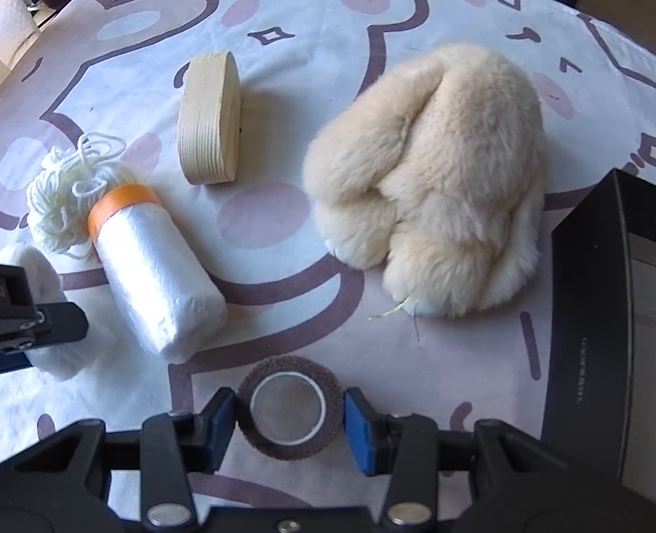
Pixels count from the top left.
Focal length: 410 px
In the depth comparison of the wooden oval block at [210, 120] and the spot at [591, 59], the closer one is the wooden oval block at [210, 120].
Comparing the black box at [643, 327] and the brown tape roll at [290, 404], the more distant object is the black box.
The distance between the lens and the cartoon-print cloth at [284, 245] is 0.219 meters.
